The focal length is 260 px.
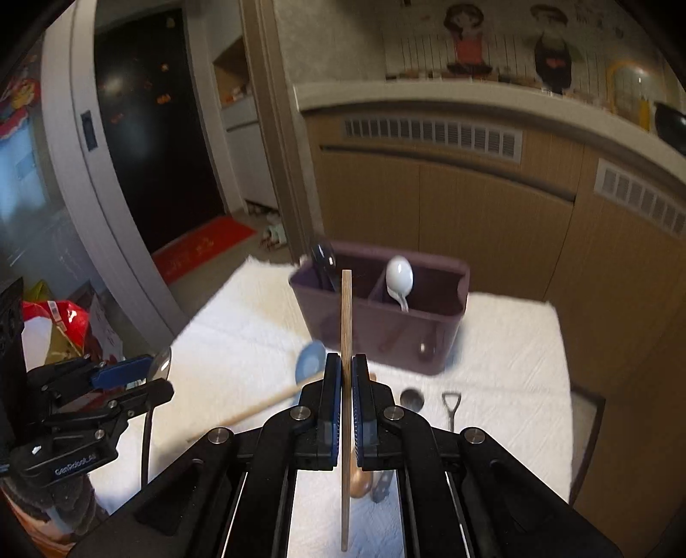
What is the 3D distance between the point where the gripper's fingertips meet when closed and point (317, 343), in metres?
0.200

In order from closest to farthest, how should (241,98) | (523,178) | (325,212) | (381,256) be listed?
(381,256) < (523,178) < (325,212) < (241,98)

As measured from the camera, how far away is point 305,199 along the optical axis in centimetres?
106.7

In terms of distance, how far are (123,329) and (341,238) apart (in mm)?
1270

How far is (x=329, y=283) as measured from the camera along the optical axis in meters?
0.328

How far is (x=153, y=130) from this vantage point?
1.397 m

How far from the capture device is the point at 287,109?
80.9 centimetres

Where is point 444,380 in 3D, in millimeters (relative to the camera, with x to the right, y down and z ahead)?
(119, 105, 284)

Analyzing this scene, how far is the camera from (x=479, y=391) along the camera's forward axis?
262 millimetres

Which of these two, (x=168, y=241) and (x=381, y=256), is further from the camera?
(x=168, y=241)

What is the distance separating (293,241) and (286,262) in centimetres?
27.6

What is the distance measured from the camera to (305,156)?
3.177 ft

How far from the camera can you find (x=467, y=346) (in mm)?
313

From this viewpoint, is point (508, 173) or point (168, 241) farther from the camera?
point (168, 241)

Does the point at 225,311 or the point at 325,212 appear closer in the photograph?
the point at 225,311

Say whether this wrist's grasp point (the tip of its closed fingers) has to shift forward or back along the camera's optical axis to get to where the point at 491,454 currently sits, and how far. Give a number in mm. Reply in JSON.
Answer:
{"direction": "back", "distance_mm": 80}

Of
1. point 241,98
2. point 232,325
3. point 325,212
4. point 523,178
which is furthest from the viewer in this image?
point 241,98

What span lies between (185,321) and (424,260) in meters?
1.026

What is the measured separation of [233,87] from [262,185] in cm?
95.1

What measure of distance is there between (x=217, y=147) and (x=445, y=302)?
224.9 cm

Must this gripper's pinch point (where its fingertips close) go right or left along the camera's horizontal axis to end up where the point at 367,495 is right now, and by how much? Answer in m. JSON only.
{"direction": "right", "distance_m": 0.021}

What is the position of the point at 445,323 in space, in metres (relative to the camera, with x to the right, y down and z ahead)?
(0.091, 0.030, 0.225)

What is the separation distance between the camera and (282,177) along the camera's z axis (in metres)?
0.986

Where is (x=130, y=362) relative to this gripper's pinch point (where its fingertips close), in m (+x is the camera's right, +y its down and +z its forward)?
(-0.171, 0.021, 0.025)

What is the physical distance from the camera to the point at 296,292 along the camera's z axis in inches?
11.47

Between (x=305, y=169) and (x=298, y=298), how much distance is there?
86.8 cm

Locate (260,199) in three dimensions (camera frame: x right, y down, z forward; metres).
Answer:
(-0.655, -0.710, 1.904)
